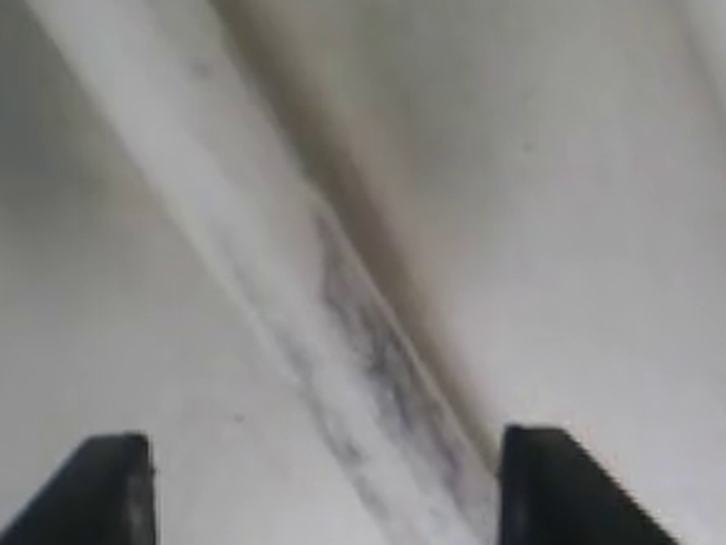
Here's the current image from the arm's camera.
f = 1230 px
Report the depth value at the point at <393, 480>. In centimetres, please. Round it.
13 cm.
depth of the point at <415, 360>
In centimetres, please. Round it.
13 cm.
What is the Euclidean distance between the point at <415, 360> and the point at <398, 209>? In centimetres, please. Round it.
2 cm.
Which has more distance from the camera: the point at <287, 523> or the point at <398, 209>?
The point at <287, 523>.
